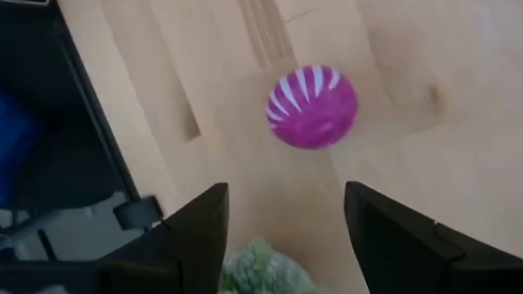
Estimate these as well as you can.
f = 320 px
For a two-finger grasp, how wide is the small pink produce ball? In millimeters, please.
51
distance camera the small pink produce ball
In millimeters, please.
173
